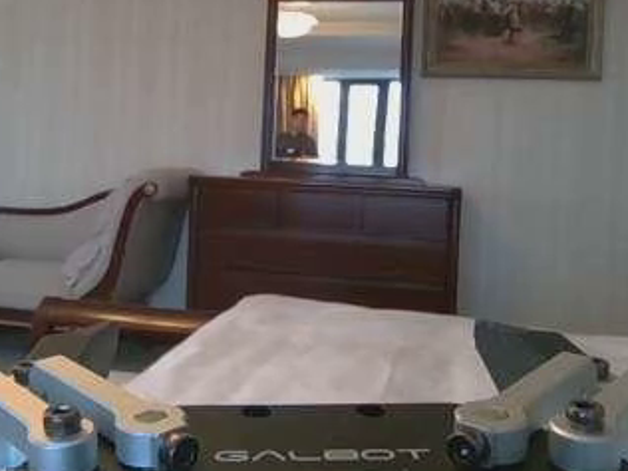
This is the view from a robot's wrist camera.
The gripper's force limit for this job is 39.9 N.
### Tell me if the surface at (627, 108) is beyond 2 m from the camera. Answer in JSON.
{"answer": true}

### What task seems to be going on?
The exact task isn't clear, but the gripper is facing a white, cloth-like surface and isn't visibly holding anything.

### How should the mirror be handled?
Keep the gripper from knocking it, since its glass could break.

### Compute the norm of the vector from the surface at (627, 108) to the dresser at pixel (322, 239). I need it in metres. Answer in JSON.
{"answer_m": 1.46}

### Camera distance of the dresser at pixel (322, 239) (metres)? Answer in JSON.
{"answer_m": 3.24}

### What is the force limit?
The gripper's force limit is 39.9 N.

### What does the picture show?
A robot's gripper is in front of a white cloth-like surface in a room with a wooden dresser, a mirror, a framed picture and a pale chaise.

